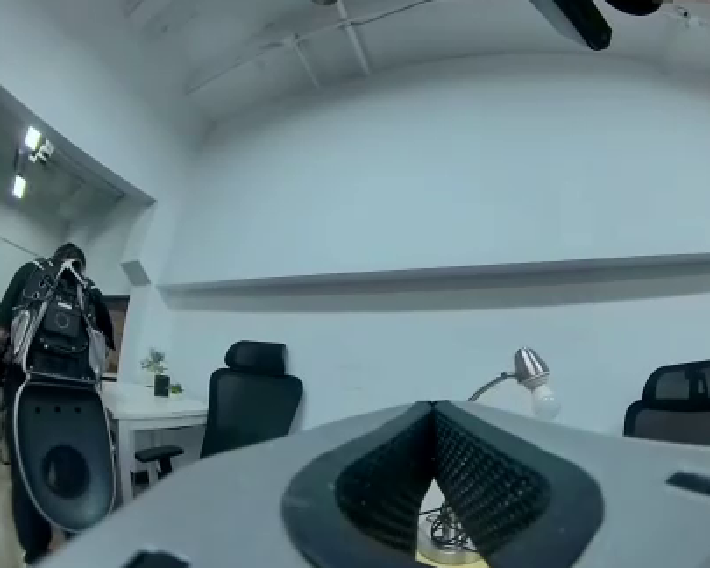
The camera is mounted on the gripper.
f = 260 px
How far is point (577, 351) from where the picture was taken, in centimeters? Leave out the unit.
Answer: 83
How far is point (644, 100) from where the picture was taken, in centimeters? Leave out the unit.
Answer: 77
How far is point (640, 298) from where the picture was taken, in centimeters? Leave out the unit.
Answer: 73
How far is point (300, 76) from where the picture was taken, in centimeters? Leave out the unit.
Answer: 182
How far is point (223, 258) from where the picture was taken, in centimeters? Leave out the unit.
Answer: 165
